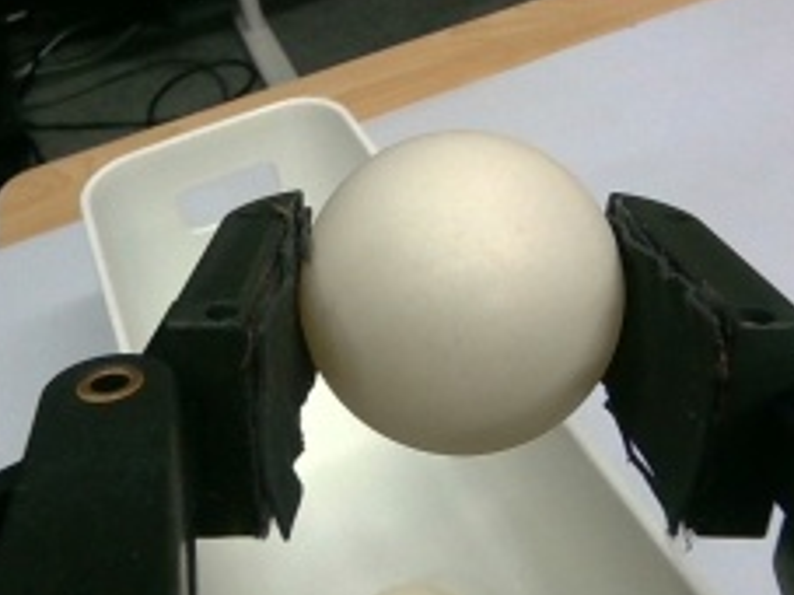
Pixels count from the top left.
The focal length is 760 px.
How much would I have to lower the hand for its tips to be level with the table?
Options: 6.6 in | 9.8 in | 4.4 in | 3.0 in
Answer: 6.6 in
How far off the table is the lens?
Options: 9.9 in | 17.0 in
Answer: 9.9 in
